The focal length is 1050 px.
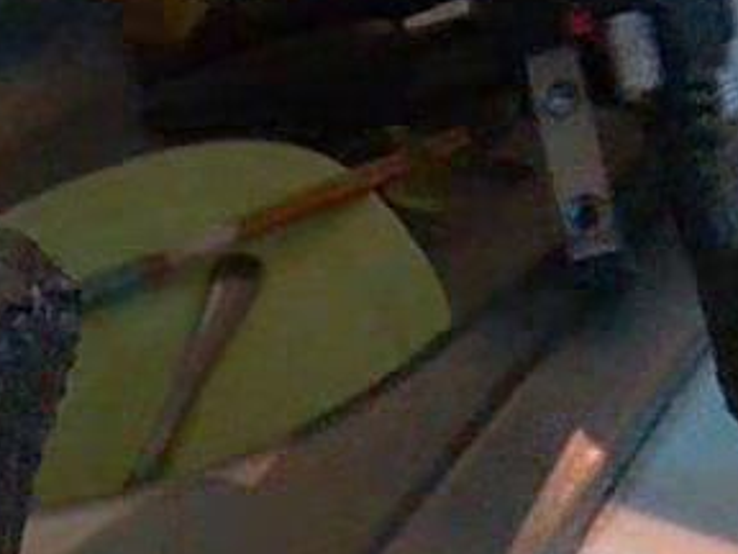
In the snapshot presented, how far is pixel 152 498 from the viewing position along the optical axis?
0.170 meters

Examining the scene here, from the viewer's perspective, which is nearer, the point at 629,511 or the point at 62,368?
the point at 62,368

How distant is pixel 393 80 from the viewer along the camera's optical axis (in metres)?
0.221

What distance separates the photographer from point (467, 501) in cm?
16.3

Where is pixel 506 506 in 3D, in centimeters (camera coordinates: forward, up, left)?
(16.3, -3.5, -2.0)

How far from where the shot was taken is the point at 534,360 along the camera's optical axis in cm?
18.1

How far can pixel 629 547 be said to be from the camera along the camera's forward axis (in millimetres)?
162

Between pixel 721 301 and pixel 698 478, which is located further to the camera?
pixel 698 478

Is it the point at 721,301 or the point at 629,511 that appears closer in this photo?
the point at 721,301

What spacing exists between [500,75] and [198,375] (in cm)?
14.5

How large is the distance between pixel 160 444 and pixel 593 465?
0.535 feet

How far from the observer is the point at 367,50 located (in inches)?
8.72

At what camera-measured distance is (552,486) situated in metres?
0.165

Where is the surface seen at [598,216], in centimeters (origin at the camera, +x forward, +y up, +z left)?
(19.0, 1.1, -4.1)

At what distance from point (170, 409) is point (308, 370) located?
45 mm

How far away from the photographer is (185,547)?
0.163 meters

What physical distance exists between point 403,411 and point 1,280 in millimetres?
99

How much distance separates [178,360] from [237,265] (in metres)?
0.034

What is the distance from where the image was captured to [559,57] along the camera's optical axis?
187 millimetres

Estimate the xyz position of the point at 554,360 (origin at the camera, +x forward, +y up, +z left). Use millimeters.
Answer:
(180, -14, -31)

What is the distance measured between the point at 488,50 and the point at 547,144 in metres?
0.022
